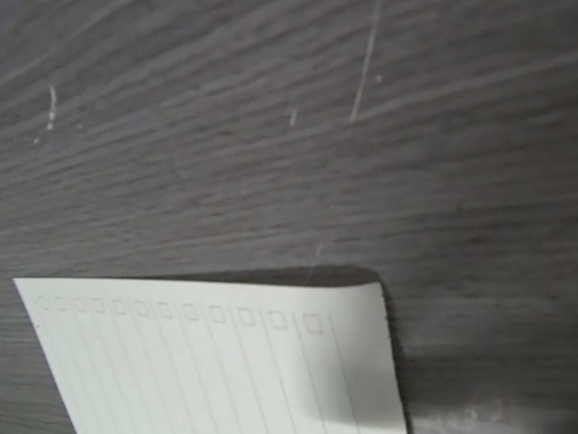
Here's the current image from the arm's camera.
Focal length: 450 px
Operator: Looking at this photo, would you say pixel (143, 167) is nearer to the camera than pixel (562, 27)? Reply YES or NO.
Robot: NO
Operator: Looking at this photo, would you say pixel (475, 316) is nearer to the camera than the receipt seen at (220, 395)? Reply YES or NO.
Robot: YES
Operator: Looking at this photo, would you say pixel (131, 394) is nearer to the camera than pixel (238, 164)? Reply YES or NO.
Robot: NO
